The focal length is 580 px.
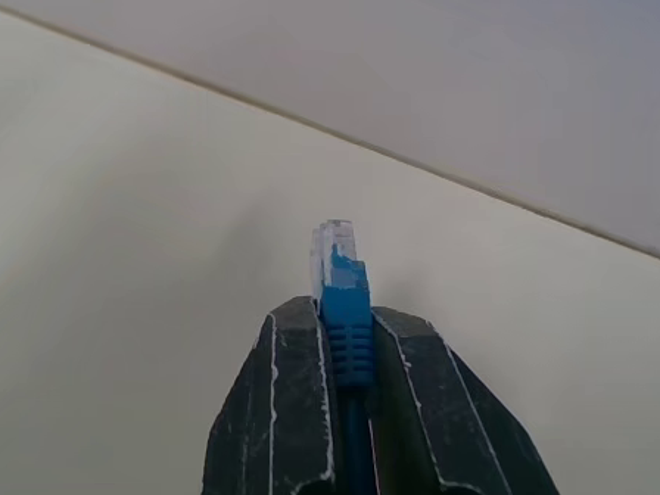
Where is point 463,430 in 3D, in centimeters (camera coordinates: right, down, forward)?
(1.5, 2.0, 6.4)

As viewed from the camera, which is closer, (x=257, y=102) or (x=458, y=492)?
(x=458, y=492)

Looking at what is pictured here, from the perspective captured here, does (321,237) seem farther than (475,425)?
Yes

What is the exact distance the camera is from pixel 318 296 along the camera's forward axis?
0.292 feet

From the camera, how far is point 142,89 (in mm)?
194

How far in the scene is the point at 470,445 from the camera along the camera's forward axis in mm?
63

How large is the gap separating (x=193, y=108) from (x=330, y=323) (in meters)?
0.128

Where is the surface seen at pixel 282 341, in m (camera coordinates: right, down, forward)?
(-0.006, 0.012, 0.075)

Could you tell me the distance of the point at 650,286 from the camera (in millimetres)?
165

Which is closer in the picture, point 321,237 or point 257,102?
point 321,237

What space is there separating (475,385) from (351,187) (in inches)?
4.36

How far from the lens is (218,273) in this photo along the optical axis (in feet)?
0.498

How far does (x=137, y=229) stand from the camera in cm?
15.9

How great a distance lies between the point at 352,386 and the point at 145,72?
16.0cm

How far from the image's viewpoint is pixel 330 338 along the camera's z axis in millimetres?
83

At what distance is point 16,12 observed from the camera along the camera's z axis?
8.39 inches

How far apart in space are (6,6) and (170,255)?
13.9cm

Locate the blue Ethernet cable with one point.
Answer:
[346,345]
